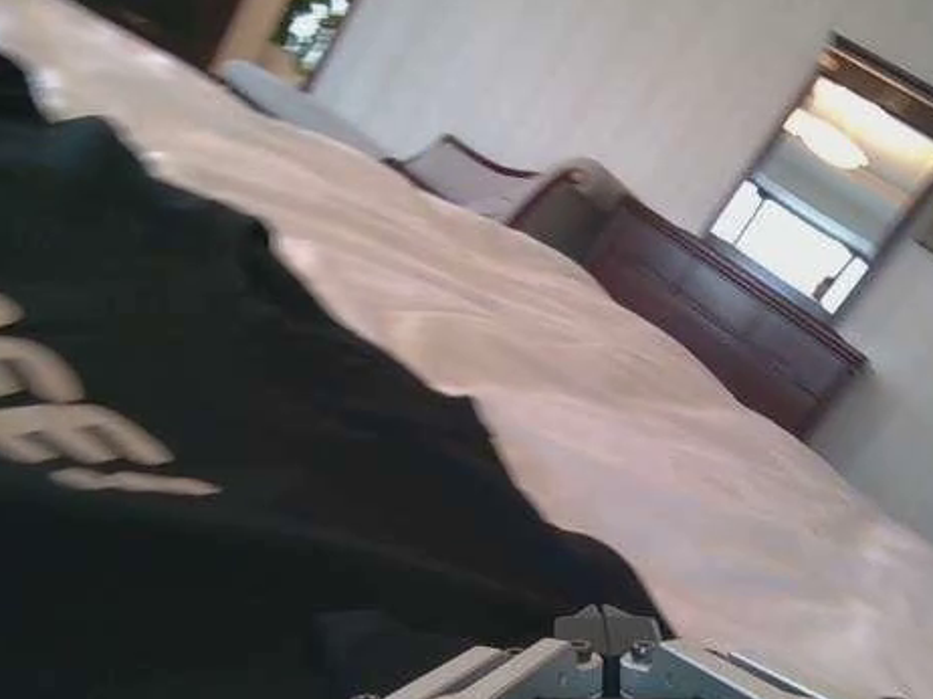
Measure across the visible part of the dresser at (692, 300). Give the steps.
Physical size: about 108.9 cm
Edges: (600, 237), (835, 398)
Size in pixels = sqrt((835 - 600)^2 + (398 - 237)^2) = 285 px
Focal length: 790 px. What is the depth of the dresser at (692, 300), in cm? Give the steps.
Distance from the camera = focal length * physical size / size in pixels = 790 * 108.9 / 285 = 301.9 cm
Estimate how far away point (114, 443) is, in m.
0.26
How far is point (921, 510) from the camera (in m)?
3.12
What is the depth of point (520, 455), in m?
0.47
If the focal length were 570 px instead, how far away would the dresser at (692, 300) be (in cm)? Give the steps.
Distance from the camera = focal length * physical size / size in pixels = 570 * 108.9 / 285 = 217.8 cm
